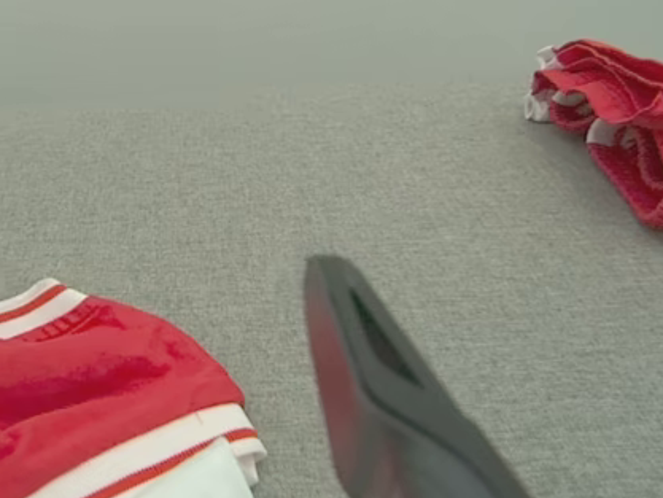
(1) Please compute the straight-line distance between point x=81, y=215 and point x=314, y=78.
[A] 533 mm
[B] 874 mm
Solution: A
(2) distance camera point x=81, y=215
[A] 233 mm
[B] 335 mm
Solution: B
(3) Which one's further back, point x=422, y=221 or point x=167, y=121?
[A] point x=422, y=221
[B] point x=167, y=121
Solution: B
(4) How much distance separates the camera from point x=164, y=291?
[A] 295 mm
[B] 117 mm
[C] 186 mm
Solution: A
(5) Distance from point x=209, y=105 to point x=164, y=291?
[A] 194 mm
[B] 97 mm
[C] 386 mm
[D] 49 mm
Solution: A
